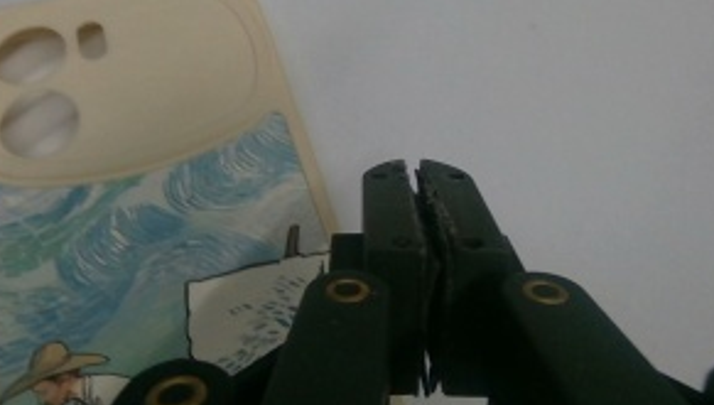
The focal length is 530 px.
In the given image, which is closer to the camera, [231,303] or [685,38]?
[231,303]

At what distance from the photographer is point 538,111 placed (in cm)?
16.7

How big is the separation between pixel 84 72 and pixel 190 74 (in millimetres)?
28

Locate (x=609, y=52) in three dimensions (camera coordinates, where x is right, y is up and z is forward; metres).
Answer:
(0.087, 0.052, 0.179)

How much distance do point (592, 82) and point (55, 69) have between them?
16.5 centimetres

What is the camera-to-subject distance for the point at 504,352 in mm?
71

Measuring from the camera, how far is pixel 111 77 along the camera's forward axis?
0.474 feet

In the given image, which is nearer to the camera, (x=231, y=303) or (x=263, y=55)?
(x=231, y=303)

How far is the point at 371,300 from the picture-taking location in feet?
0.231

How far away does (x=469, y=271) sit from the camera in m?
0.079

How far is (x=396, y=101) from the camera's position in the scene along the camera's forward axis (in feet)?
0.530

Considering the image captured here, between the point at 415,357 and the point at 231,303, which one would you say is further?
the point at 231,303

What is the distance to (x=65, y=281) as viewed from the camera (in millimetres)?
123

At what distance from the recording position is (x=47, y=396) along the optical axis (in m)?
0.114

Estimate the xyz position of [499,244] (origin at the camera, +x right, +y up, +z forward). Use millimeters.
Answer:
(22, -6, 81)

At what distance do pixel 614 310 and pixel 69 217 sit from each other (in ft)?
0.469

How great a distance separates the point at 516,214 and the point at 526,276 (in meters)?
0.081

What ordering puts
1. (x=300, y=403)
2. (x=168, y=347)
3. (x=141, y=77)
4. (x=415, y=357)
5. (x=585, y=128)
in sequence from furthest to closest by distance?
(x=585, y=128), (x=141, y=77), (x=168, y=347), (x=415, y=357), (x=300, y=403)

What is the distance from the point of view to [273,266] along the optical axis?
13.7 cm

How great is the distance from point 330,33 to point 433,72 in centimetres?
3.5

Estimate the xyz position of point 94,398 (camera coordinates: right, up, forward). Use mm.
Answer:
(-55, -41, 115)

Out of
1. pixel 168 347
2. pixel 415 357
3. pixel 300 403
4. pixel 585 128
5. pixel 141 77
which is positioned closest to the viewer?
pixel 300 403

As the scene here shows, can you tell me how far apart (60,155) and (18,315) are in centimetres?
3.9
